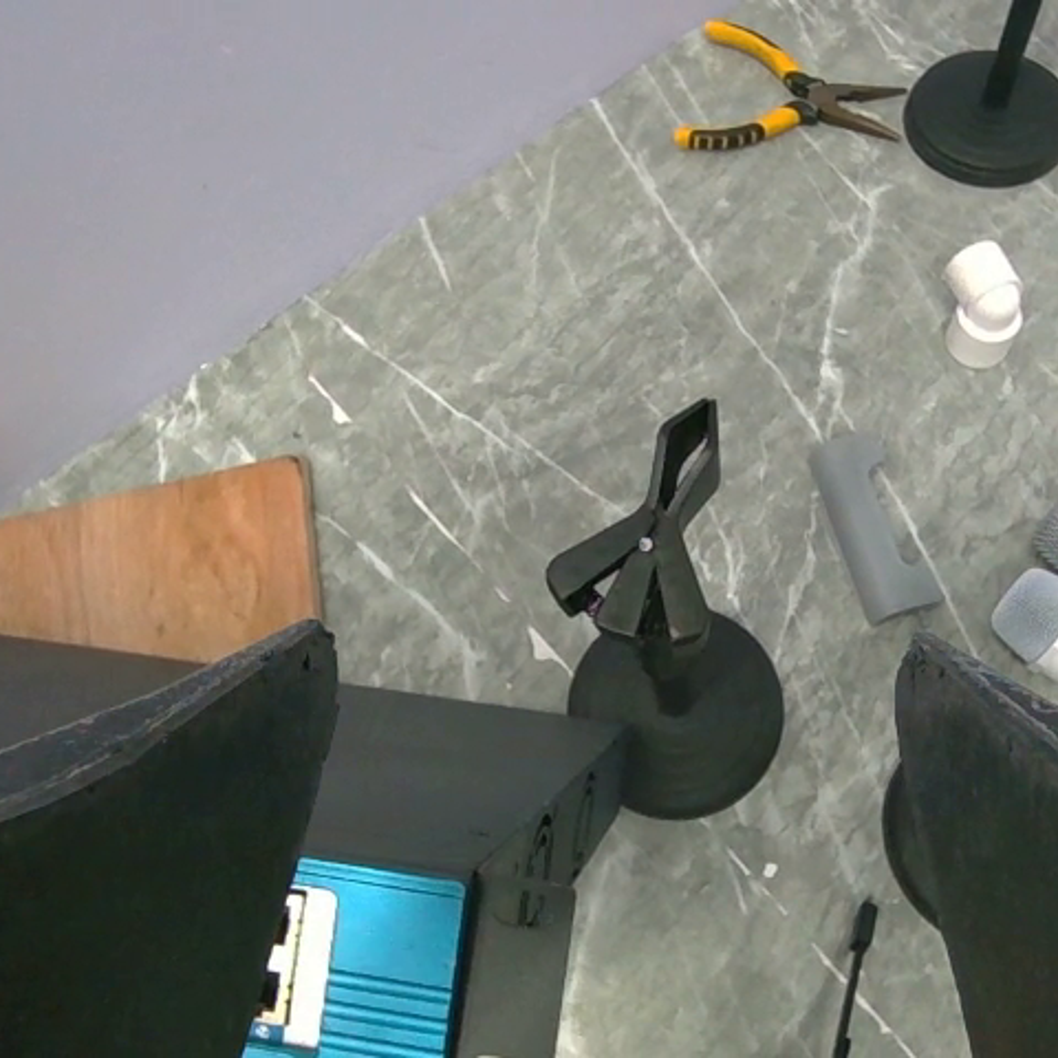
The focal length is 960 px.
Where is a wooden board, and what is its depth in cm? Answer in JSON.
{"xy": [166, 571], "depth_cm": 52.5}
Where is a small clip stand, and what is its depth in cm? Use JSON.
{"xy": [706, 704], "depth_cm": 47.7}
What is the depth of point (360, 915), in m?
0.180
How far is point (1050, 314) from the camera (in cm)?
57.6
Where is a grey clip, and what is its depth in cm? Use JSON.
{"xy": [893, 585], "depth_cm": 49.5}
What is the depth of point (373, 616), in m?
0.522
